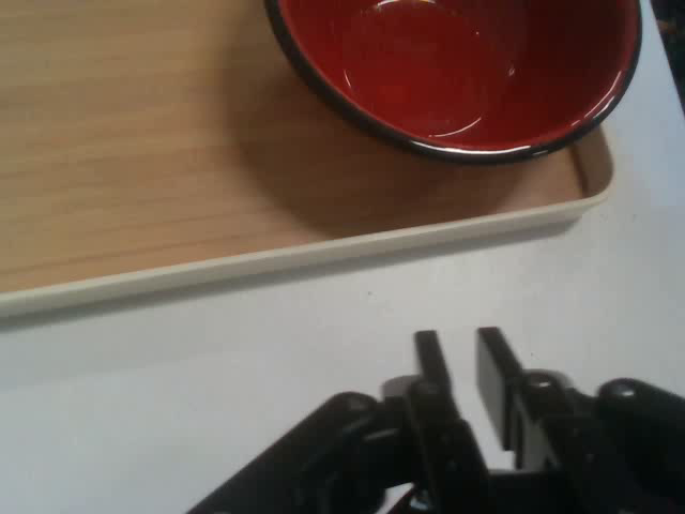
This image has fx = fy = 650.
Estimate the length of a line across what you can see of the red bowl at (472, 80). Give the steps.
True size: about 12.6 cm
Opposite edges: (307, 81), (629, 81)
Size in pixels = 629 - 307 = 322 px
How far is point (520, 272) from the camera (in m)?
0.292
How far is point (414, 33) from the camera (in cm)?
31.7
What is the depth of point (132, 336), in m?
0.255
